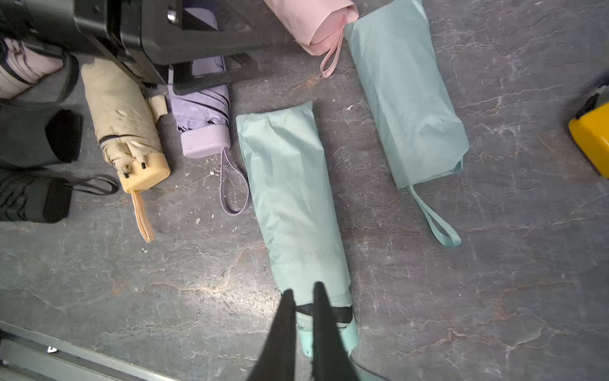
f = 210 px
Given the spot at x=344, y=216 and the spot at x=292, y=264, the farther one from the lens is the spot at x=344, y=216.
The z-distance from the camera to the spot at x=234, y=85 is 26.9 cm.
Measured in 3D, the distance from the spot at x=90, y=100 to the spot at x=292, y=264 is 28.3 cm.
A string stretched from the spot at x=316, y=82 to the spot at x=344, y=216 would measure 15.0 cm.
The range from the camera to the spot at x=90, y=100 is 24.1 cm.
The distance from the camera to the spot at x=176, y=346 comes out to 23.6 cm.
